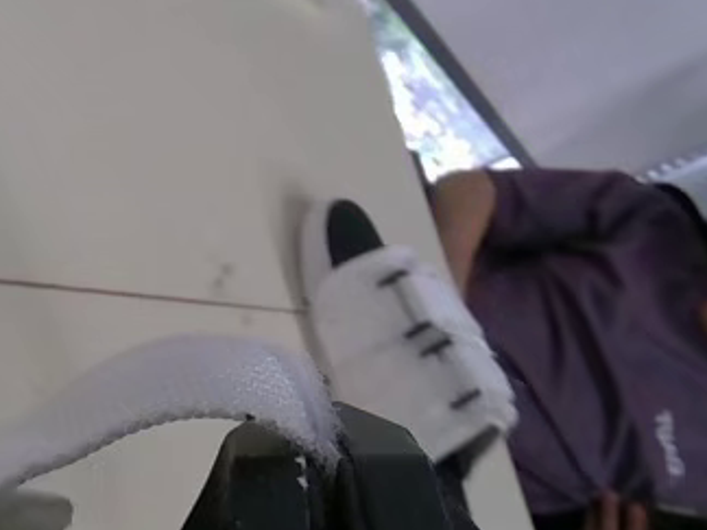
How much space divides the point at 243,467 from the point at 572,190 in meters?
1.10

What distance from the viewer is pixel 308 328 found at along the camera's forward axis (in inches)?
16.63

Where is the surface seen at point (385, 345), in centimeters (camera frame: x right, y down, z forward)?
(1.4, 3.8, 40.3)

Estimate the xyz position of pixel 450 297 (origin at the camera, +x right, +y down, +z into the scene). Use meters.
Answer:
(0.046, 0.017, 0.432)

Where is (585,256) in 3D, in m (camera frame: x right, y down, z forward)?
(0.279, -0.007, 1.106)

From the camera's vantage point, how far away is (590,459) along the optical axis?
3.397 feet

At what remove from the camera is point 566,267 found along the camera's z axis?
3.574 ft

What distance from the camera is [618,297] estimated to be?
3.536ft

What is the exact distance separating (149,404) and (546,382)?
38.72 inches

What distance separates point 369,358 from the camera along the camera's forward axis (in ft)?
1.32

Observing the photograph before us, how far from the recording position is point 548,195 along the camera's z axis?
3.682 feet

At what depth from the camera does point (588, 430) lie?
103.4 cm

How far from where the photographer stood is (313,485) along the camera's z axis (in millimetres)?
75

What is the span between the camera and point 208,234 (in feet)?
1.27
